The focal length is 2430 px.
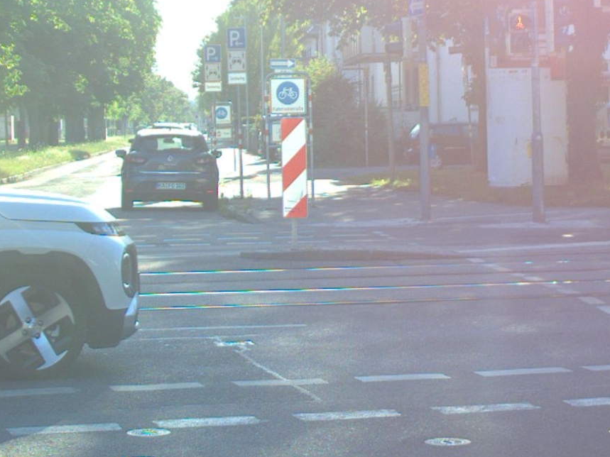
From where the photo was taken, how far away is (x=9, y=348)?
539 inches

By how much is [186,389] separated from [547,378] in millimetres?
2000

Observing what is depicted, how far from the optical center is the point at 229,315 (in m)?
17.2

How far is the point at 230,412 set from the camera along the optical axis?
1227 centimetres

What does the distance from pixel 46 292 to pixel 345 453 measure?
3281 millimetres

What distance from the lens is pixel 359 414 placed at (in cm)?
1218

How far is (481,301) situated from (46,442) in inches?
274

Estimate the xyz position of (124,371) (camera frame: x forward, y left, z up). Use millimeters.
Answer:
(14053, 1042, -818)

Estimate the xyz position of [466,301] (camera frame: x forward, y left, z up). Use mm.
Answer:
(18007, -1189, -541)

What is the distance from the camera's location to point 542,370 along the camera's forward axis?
13852 mm

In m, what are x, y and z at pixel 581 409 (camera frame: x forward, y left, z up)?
(12.23, -1.39, -0.90)

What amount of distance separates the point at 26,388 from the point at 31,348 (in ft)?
0.84

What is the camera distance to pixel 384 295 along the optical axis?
18932mm

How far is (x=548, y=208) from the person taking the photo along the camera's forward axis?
117 ft

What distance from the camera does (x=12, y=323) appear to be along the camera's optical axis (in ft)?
44.5

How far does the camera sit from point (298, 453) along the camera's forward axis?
439 inches

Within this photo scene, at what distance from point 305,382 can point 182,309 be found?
174 inches
